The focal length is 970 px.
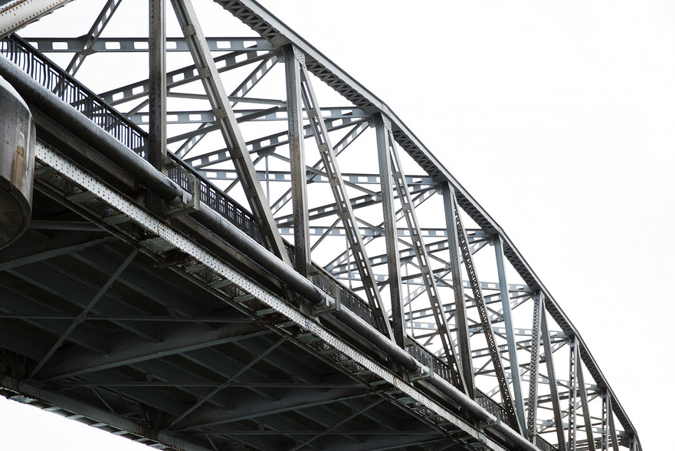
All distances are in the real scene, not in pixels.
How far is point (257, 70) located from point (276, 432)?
44.5ft

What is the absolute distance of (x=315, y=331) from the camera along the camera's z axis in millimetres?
25846

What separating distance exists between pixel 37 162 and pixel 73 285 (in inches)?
347

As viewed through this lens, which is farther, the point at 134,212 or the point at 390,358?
the point at 390,358

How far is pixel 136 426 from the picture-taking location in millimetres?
33607

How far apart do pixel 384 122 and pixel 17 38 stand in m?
17.3

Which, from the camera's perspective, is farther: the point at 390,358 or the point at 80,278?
the point at 390,358

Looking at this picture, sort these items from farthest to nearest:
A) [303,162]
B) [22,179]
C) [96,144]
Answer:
[303,162]
[96,144]
[22,179]

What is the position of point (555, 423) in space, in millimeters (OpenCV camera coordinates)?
(10769, 9730, 47724)

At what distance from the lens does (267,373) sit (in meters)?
33.2

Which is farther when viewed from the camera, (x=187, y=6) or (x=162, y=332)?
(x=162, y=332)

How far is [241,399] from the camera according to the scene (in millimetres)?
34526

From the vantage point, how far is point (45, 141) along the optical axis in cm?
1728

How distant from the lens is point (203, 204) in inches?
830

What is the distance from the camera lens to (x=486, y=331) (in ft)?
130

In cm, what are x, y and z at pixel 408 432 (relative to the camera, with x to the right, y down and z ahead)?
(272, 788, 3692)

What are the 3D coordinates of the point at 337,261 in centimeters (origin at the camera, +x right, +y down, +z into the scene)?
(0, 187, 5095)

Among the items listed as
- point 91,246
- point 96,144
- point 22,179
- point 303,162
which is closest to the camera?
point 22,179

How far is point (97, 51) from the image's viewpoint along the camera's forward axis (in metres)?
26.1

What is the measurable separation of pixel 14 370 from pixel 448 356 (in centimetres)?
1520

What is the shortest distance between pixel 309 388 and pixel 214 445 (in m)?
6.93

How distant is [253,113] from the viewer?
113ft

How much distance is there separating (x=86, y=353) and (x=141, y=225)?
419 inches
